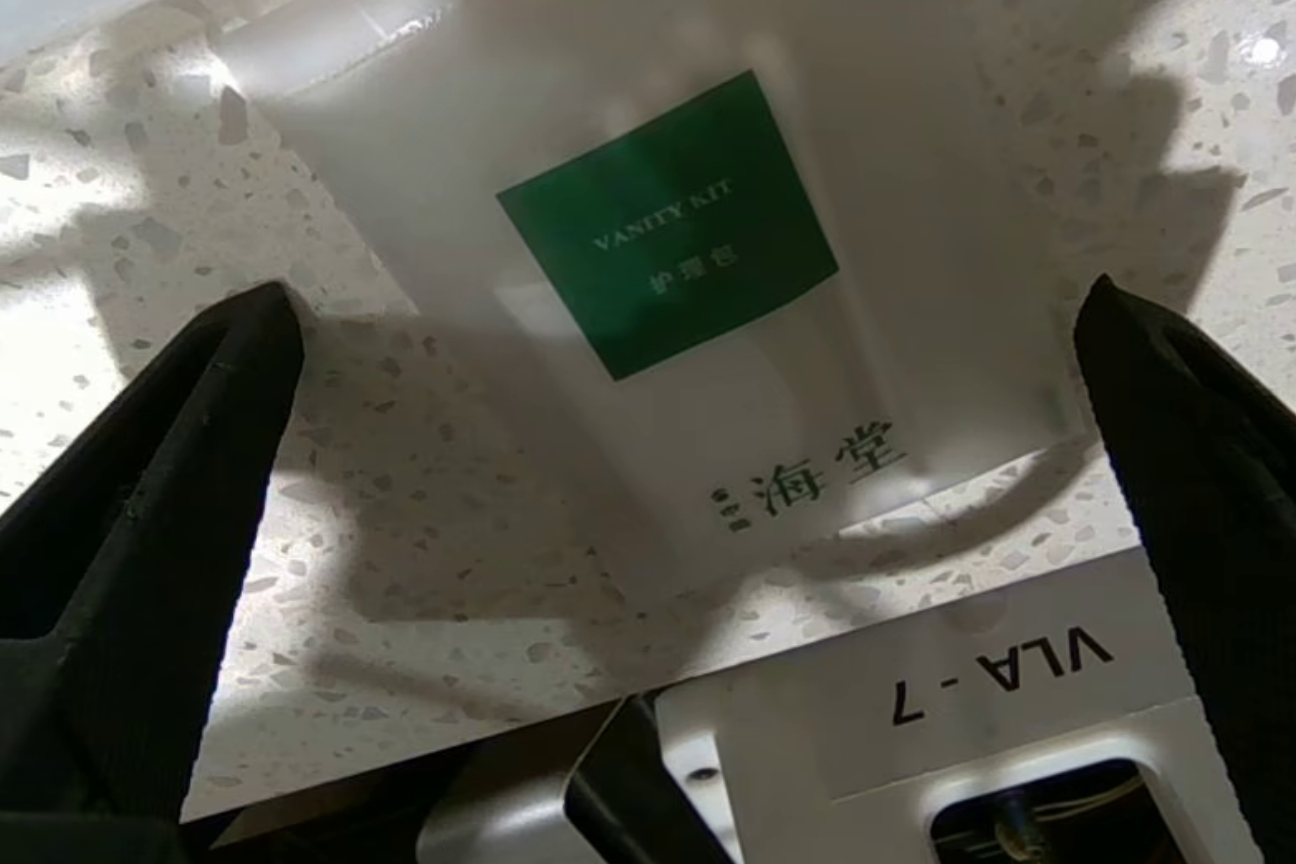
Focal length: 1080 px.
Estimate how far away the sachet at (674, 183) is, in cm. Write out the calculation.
Actual span ≈ 6.6 cm
Endpoints: (411, 298), (962, 59)
Span in the image = √((962 - 411)² + (298 - 59)²) = 601 px
Depth = focal length · actual span / span in the image = 1080 · 6.6 / 601 = 11.9 cm
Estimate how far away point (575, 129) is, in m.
0.113
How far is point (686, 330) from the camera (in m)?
0.130
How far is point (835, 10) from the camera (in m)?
0.107
